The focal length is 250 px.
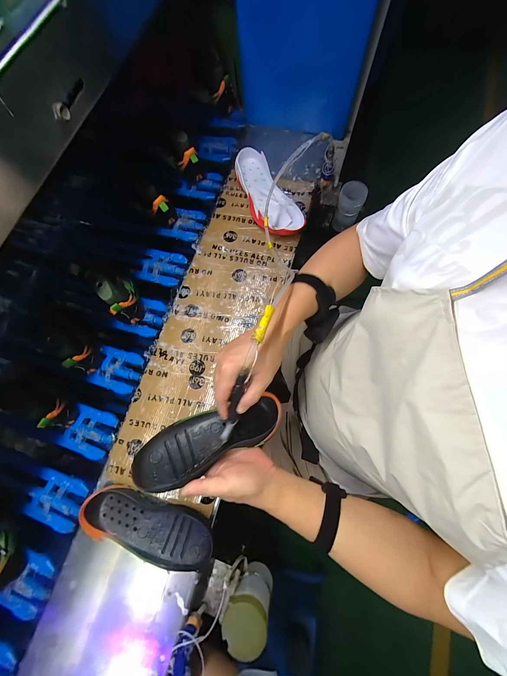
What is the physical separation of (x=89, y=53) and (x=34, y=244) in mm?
432

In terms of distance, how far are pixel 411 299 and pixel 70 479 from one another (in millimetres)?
674

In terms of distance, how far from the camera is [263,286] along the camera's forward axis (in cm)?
56.5

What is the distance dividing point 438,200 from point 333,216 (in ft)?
1.692

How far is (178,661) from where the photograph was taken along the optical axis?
1.160ft

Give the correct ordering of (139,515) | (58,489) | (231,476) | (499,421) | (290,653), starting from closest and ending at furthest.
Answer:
(499,421), (231,476), (139,515), (58,489), (290,653)

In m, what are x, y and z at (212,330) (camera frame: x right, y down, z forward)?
(-0.090, -0.017, 0.547)

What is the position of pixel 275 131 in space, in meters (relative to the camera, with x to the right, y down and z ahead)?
(0.056, -0.530, 0.644)

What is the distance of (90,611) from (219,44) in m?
1.086

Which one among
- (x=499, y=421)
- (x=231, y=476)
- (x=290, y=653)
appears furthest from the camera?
(x=290, y=653)

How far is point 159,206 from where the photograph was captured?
57.5 cm

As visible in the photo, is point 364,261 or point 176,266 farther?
point 176,266

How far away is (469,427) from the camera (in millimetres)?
188

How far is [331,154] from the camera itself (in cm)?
53.9

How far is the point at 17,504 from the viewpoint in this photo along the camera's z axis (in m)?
0.494

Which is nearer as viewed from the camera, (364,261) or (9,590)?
(364,261)

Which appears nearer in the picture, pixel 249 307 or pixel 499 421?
pixel 499 421

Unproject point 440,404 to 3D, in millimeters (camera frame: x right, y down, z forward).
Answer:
(152, 55, 204)

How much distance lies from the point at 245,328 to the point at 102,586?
1.724ft

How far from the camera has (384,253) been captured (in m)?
0.334

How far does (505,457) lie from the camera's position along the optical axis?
16.8cm

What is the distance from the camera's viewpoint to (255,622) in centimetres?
40.6

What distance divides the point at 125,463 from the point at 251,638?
13.64 inches
